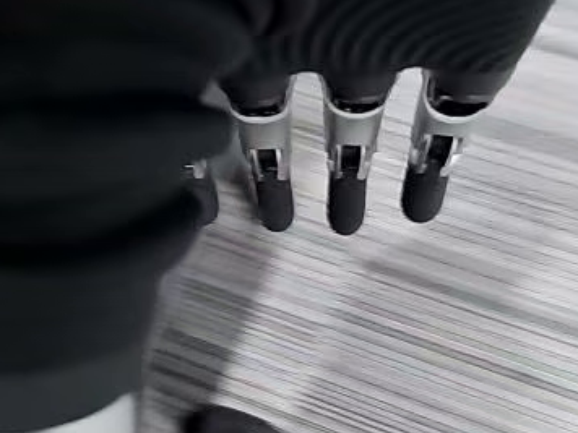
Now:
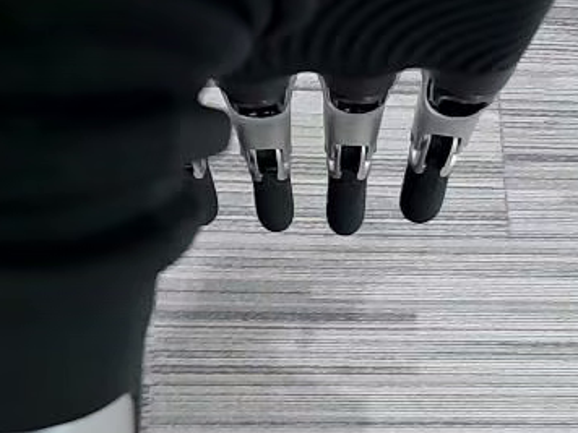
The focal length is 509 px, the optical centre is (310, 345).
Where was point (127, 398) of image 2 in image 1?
on the gripper
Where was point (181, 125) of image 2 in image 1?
on the gripper
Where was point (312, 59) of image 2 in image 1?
on the gripper
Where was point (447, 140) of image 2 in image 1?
on the gripper
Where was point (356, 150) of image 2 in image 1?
on the gripper
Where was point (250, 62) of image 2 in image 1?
on the gripper
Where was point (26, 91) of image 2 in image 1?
on the gripper
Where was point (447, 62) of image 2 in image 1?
on the gripper
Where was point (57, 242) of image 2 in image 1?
on the gripper
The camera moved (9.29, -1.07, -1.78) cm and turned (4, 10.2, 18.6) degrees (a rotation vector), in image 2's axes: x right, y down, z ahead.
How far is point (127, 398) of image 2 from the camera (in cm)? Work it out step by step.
In image 1: it moves with the camera, so can't triangulate
Estimated depth ≈ 8.6 cm
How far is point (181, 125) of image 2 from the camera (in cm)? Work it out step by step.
In image 1: it moves with the camera, so can't triangulate
Estimated depth ≈ 6.5 cm
